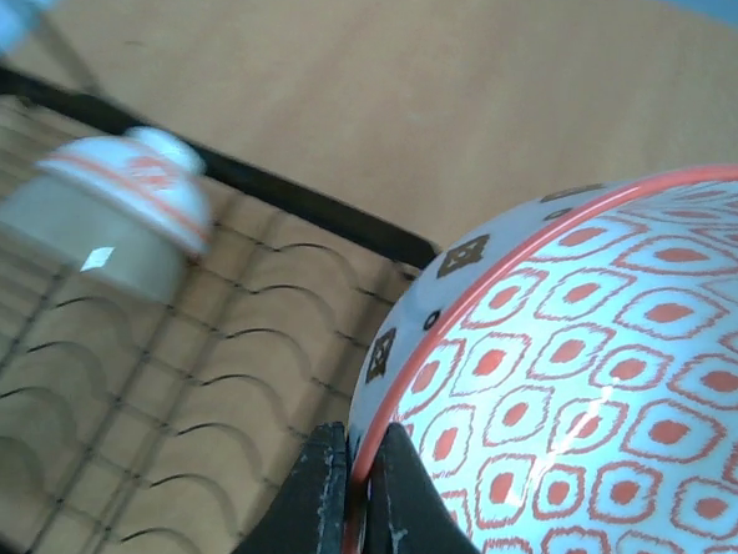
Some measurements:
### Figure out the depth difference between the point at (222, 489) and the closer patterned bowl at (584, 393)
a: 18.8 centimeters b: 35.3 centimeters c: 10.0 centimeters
a

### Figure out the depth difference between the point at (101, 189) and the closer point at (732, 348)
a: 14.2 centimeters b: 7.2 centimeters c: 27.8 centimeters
a

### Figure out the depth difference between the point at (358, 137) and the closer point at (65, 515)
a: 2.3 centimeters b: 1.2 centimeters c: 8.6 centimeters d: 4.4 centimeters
c

